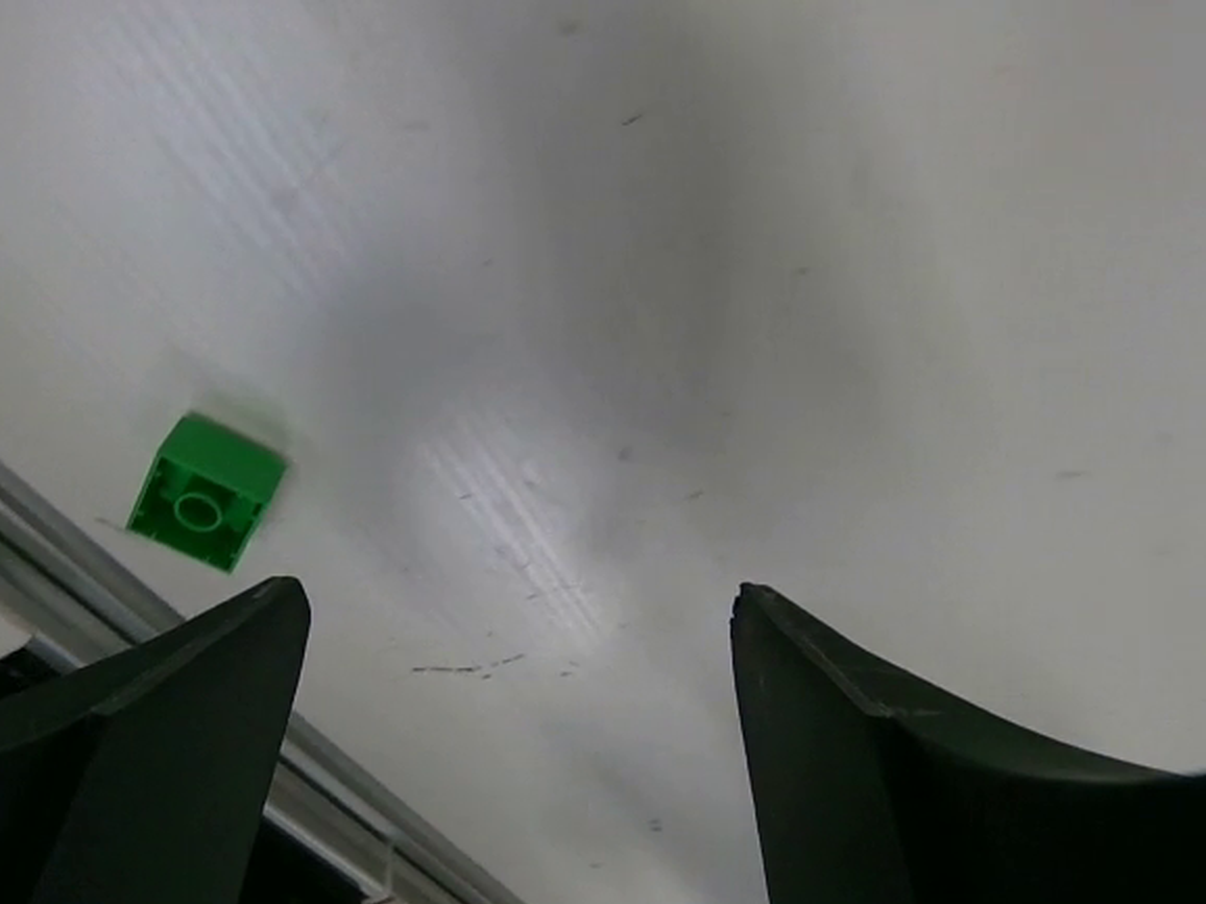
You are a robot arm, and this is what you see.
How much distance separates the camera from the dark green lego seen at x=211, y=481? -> The camera is separated from the dark green lego seen at x=211, y=481 by 9.0 in.
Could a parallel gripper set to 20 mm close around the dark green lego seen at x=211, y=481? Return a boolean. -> false
